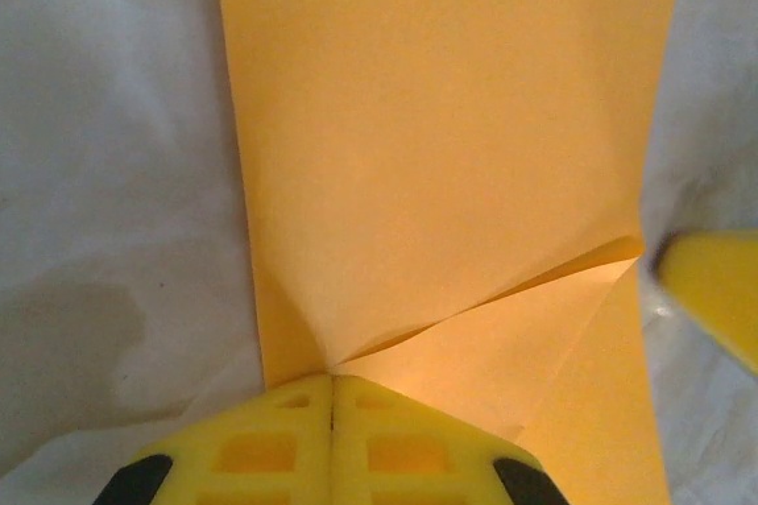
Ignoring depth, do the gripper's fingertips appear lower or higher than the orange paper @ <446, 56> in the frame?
lower

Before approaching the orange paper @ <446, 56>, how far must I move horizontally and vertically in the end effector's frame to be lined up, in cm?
right 1.8 centimeters and up 5.8 centimeters

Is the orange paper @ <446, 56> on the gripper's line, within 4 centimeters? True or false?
false

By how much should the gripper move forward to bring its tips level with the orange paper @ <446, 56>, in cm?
1.8 centimeters

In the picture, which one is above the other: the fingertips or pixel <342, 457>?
the fingertips

